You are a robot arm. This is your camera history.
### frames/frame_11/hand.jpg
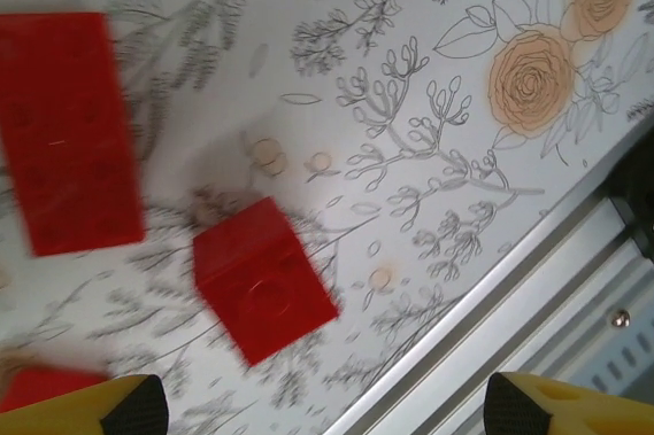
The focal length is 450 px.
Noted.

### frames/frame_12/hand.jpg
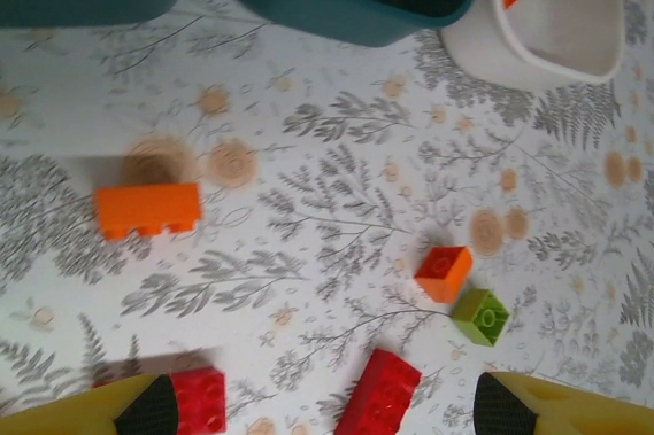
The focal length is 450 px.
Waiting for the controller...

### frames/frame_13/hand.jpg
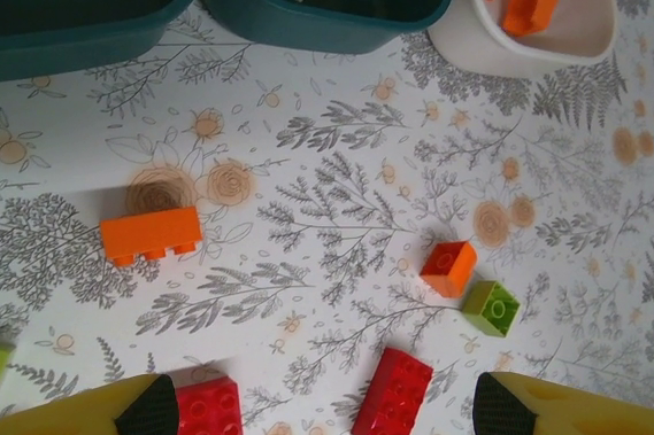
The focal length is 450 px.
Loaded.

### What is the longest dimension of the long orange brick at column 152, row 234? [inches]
1.9 in

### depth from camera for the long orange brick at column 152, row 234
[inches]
8.9 in

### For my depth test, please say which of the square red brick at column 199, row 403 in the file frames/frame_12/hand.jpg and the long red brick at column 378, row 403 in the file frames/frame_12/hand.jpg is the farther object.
the long red brick

